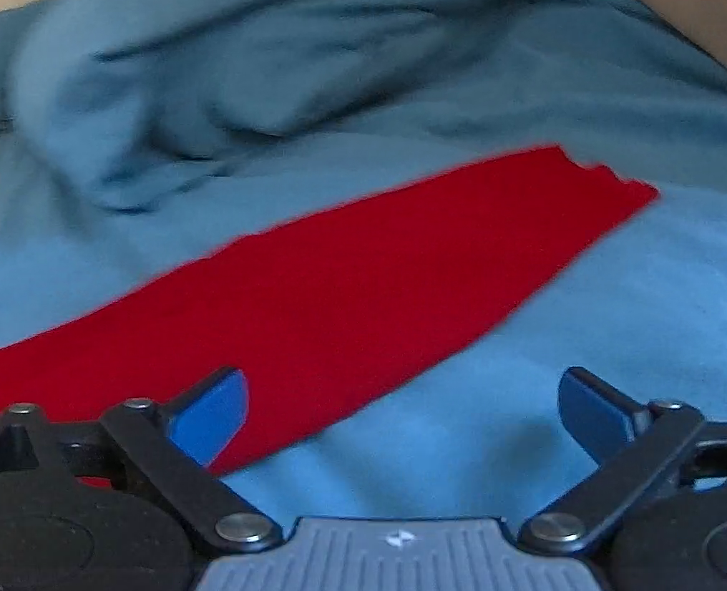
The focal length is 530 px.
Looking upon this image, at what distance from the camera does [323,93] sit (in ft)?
1.189

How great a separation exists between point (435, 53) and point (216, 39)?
0.174m

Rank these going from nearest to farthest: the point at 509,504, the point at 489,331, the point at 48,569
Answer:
the point at 48,569 < the point at 509,504 < the point at 489,331

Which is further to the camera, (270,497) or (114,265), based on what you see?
(114,265)

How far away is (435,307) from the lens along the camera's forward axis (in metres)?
0.194

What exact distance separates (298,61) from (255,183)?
0.106m

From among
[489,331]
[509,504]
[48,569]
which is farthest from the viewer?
[489,331]

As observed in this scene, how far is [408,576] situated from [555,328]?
129mm

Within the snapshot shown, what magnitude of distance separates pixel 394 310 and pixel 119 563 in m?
0.154

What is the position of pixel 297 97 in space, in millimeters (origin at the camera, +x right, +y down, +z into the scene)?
(-48, -138, 354)

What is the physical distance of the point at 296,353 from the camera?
197mm

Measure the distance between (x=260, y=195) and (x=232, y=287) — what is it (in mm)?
88

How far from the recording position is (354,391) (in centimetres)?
17.7

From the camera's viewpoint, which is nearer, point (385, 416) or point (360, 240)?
point (385, 416)

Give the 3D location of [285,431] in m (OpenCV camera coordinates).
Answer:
(-0.026, 0.045, 0.172)

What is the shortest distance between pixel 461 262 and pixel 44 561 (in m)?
0.181

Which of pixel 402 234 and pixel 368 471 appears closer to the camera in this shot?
pixel 368 471

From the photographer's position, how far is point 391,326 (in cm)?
19.3

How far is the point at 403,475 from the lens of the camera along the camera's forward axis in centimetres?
14.8

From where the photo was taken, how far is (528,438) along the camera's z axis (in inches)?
5.73

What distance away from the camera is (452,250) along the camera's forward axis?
214mm

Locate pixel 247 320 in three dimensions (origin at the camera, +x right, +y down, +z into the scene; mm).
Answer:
(-48, 10, 218)

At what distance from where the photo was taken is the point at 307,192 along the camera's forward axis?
292 mm
